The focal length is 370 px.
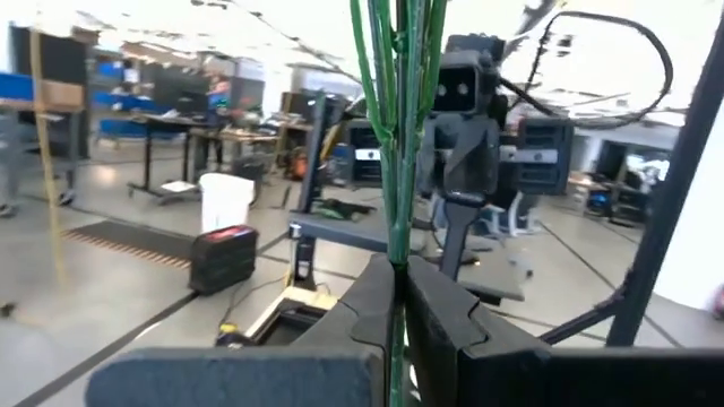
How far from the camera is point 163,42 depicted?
4.466 meters

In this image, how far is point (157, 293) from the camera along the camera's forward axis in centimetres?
239.7

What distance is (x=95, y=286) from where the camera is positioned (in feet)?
7.695

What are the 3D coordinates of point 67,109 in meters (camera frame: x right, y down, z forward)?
(-2.819, -0.926, 3.427)

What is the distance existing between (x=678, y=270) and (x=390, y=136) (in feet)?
16.026

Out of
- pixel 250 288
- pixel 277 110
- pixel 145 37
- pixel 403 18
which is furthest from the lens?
pixel 277 110

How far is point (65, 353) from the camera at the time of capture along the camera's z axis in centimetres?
175.6

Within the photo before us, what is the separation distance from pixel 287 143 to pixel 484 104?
5368 mm

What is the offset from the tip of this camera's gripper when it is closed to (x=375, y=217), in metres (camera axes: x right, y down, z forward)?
(0.024, 0.020, 1.223)

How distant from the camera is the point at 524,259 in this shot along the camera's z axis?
4309mm

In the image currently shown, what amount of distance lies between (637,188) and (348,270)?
15.878 ft

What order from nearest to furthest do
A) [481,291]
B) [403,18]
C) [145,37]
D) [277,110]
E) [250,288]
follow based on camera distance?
[403,18] < [481,291] < [250,288] < [145,37] < [277,110]

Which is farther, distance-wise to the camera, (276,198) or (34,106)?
(276,198)

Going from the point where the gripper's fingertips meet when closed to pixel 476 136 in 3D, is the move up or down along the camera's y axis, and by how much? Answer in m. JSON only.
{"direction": "up", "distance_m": 0.072}

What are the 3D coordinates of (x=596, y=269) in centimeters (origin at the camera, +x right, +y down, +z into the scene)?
(278.9, 75.7, 438.5)

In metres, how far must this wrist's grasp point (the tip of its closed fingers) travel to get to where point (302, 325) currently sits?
0.793

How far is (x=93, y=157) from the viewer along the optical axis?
5.325 meters

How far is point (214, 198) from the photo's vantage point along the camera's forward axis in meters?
3.221

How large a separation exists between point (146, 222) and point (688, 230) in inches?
210.13

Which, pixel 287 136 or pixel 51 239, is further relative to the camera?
pixel 287 136

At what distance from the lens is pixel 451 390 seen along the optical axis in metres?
0.062

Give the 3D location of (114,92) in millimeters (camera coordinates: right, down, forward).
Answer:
(-2895, -1327, 4190)

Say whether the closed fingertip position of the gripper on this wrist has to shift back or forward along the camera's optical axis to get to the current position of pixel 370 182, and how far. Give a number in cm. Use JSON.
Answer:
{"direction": "forward", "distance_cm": 22.7}

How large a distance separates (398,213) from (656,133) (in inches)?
260.35

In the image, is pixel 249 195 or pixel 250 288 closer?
pixel 250 288

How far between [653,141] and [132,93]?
692.3 centimetres

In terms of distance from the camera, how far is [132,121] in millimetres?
4282
